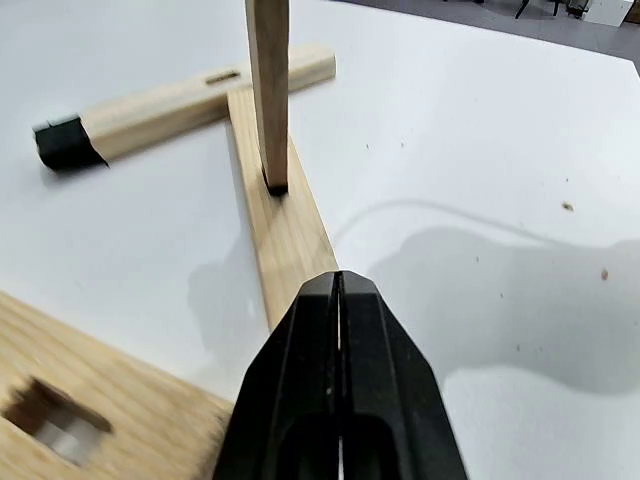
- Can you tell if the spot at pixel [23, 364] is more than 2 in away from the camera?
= Yes
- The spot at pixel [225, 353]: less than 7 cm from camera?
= No
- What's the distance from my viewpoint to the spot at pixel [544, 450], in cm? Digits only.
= 11.9
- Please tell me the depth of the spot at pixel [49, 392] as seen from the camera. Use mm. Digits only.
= 108
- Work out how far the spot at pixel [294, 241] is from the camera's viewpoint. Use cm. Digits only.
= 15.9
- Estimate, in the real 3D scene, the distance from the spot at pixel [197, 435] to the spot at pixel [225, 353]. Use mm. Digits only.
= 41
